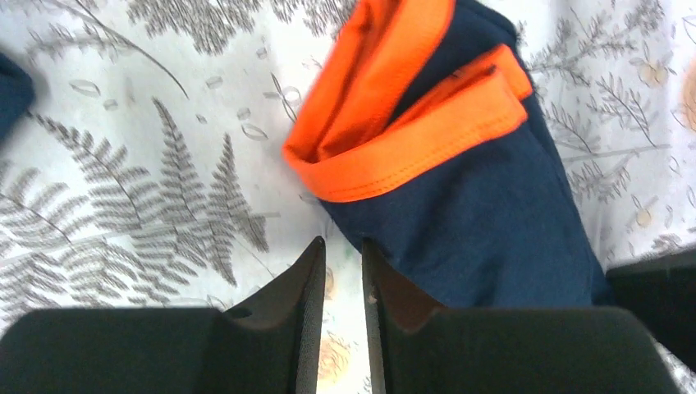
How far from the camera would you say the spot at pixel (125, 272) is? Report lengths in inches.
5.4
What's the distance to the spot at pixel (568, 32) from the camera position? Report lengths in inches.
6.5
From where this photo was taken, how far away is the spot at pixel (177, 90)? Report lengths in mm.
131
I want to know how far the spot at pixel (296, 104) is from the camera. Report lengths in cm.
14.2
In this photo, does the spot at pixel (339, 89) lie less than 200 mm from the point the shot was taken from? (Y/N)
Y
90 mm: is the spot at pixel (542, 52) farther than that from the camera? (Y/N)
Y
